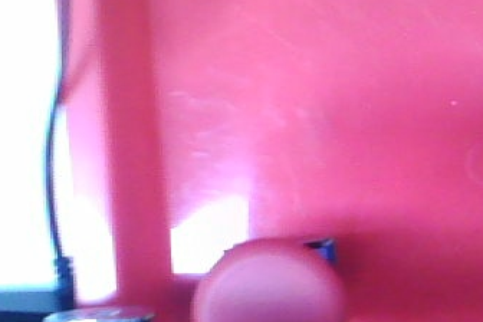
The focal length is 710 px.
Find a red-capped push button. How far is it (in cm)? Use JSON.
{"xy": [269, 311], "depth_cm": 17.1}
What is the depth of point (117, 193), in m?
0.222
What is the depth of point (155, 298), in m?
0.238
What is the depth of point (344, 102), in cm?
24.2
